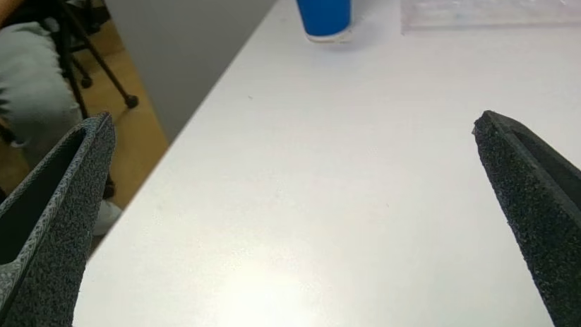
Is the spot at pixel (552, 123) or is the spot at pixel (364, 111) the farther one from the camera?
spot at pixel (364, 111)
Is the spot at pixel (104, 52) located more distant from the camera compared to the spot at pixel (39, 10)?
Yes
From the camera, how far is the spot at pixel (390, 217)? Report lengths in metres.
0.344
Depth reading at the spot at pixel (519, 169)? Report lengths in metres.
0.107
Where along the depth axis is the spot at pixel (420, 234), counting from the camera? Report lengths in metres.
0.328
